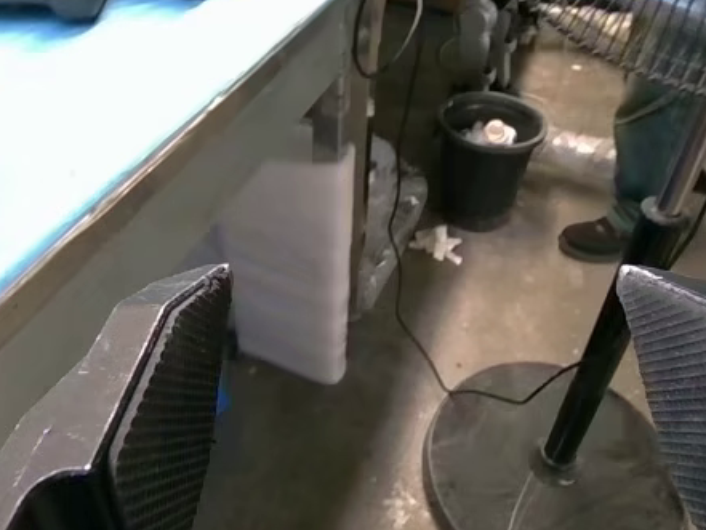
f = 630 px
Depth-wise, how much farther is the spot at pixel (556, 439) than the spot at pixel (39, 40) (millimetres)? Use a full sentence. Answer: Taking the spot at pixel (39, 40) as the reference, the spot at pixel (556, 439) is farther away by 430 millimeters.
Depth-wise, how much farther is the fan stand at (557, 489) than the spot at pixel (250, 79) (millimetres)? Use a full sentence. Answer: Taking the spot at pixel (250, 79) as the reference, the fan stand at (557, 489) is farther away by 497 millimeters.
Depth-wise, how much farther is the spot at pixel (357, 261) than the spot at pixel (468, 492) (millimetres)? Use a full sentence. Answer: Taking the spot at pixel (468, 492) as the reference, the spot at pixel (357, 261) is farther away by 148 millimeters.
